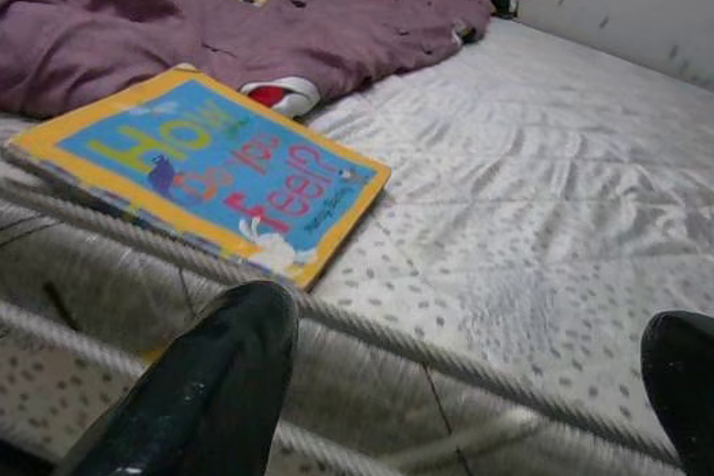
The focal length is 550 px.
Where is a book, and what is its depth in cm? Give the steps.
Location: (191, 162)
Edges: (86, 106), (351, 229)
Size in pixels = sqrt((351 - 86)^2 + (229 - 106)^2) = 292 px
Physical size: about 18.6 cm
Depth = focal length * physical size / size in pixels = 550 * 18.6 / 292 = 35.0 cm
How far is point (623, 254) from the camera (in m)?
0.47
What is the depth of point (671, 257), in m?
0.49
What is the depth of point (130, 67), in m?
0.41
